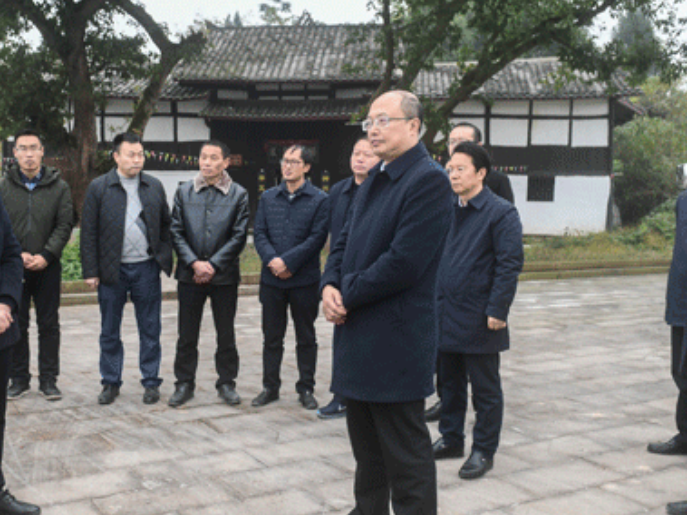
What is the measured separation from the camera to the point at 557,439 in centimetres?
504

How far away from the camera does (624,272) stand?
18.4 meters

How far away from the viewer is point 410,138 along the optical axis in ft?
10.2

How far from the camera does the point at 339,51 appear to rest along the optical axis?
2408 centimetres

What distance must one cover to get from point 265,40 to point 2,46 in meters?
12.3

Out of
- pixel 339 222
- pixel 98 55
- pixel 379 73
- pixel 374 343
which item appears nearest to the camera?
pixel 374 343

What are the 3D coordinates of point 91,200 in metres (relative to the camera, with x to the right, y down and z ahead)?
(-1.72, -0.39, 5.56)

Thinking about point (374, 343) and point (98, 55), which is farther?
point (98, 55)

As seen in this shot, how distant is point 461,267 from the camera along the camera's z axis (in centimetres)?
445

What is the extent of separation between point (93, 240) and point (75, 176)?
9.19m

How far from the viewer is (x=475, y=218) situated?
14.7 feet

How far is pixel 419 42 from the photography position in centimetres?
1415

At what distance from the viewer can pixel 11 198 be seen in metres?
5.60

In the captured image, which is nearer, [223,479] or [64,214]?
[223,479]

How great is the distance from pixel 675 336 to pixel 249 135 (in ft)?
67.1

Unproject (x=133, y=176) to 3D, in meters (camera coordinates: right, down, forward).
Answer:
(-1.46, -0.56, 5.68)

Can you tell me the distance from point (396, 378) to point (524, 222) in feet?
76.5

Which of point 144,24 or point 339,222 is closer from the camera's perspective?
point 339,222

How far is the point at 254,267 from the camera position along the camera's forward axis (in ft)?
44.8

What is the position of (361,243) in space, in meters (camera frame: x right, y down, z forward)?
(0.07, -0.05, 3.16)

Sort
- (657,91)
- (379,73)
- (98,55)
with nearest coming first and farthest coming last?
(98,55), (379,73), (657,91)

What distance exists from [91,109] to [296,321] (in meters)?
9.48

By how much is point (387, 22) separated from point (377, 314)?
12.0 meters
